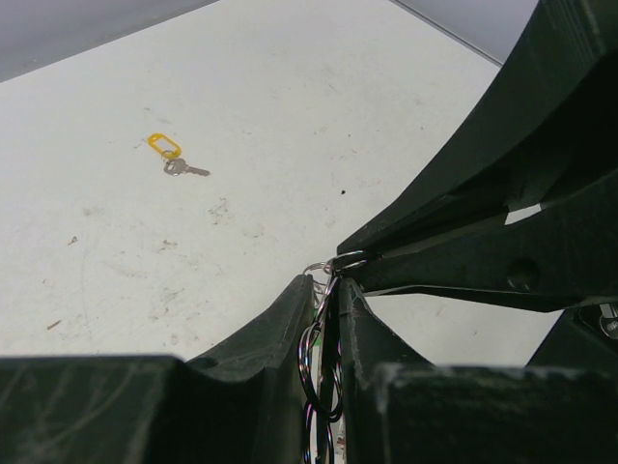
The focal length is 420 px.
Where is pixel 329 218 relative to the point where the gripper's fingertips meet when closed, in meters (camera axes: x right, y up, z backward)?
(0.018, 0.034, -0.340)

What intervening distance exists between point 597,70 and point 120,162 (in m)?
0.529

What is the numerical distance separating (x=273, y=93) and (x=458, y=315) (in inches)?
15.44

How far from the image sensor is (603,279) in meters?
0.073

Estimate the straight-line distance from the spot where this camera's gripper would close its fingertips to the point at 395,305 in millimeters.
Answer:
302

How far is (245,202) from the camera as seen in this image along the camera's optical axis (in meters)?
0.496

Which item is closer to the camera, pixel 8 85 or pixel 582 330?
pixel 582 330

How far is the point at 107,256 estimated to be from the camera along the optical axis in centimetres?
44.8

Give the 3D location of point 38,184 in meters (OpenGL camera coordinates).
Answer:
(-0.305, 0.054, -0.495)

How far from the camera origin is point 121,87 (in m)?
0.591

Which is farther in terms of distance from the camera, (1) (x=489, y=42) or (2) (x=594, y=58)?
(1) (x=489, y=42)

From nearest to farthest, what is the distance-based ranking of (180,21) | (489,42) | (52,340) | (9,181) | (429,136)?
(52,340), (9,181), (429,136), (180,21), (489,42)

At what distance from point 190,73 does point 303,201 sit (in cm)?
27.6

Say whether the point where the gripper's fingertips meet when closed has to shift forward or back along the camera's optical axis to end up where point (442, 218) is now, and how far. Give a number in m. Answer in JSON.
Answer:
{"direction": "back", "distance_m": 0.021}

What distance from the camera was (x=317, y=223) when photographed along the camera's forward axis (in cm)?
48.4

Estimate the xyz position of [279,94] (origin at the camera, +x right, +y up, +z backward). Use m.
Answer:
(-0.041, 0.196, -0.602)

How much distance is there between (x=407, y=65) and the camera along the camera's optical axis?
0.657 metres

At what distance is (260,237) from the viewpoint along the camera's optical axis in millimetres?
470

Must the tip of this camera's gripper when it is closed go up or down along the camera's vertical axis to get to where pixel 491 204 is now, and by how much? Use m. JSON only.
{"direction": "up", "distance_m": 0.027}

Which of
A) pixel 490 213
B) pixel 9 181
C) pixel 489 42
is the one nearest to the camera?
pixel 490 213

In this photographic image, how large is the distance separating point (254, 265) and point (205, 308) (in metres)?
0.067

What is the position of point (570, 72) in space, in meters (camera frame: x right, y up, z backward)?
(0.048, 0.030, -0.073)

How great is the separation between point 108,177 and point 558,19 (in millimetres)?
514

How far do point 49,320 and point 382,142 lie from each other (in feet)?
1.402

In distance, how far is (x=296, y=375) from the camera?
0.079 m

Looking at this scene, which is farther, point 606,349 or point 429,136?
point 429,136

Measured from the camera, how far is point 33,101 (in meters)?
0.565
